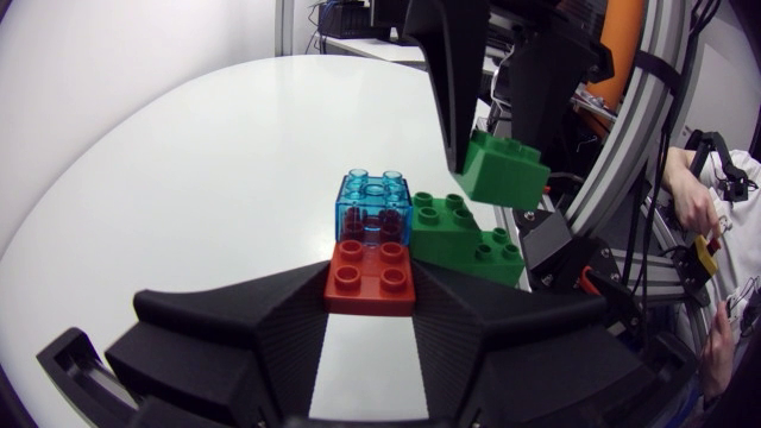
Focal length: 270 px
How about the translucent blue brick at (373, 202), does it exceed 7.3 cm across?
no

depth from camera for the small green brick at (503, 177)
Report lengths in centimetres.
The small green brick at (503, 177) is at a depth of 8.8 cm.

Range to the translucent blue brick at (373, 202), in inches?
The translucent blue brick at (373, 202) lies at roughly 4.4 in from the camera.

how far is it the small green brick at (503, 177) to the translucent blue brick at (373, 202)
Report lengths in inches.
In the real scene, the small green brick at (503, 177) and the translucent blue brick at (373, 202) are separated by 2.1 in, point to point.

